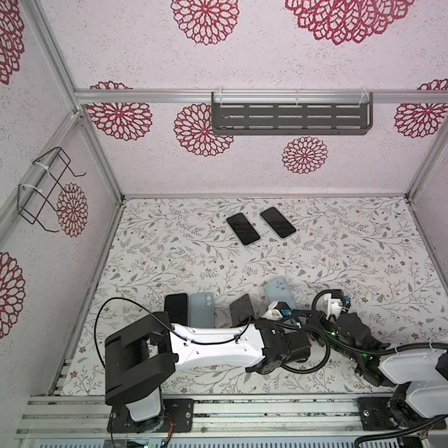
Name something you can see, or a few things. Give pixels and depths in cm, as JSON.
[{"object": "phone in grey case", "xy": [246, 232], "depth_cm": 111.9}, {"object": "black phone", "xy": [279, 223], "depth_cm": 114.5}]
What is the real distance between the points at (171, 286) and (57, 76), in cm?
69.0
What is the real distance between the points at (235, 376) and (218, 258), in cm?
37.9
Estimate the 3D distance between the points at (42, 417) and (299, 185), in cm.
107.7
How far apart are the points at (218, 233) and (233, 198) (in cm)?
18.4
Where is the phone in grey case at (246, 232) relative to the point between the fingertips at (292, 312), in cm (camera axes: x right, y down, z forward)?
-13.4, -21.5, 26.0
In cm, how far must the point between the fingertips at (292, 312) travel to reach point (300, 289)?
13.3
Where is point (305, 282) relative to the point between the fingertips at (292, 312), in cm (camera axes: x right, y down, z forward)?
5.8, -5.8, 13.7
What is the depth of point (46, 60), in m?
0.837
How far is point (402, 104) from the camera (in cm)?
99.2
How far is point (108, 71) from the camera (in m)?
0.897
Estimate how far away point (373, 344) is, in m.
0.701
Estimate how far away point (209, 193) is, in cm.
126.6
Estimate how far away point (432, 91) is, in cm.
95.7
